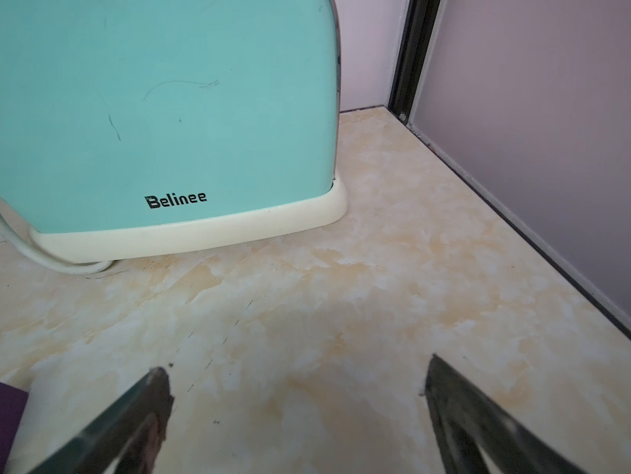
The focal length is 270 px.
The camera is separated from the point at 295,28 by 143 millimetres.
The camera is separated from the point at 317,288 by 225 millimetres.
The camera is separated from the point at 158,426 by 84 millimetres.
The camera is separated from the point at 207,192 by 198 millimetres.
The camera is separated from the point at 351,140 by 383 millimetres.
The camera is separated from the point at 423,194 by 307 millimetres.
